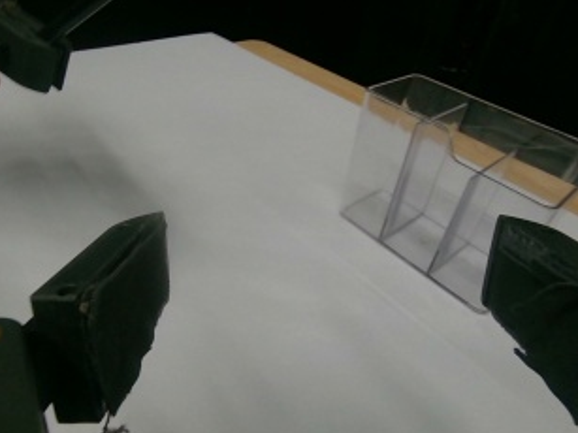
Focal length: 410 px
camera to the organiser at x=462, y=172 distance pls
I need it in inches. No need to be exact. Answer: about 9 inches
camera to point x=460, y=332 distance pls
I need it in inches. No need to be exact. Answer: about 10 inches
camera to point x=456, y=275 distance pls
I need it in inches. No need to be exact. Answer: about 10 inches
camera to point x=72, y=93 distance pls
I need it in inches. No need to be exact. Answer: about 17 inches
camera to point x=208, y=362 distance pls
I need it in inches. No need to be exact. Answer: about 8 inches
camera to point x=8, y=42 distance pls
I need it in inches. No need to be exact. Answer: about 7 inches
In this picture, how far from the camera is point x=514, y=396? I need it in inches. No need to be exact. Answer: about 8 inches
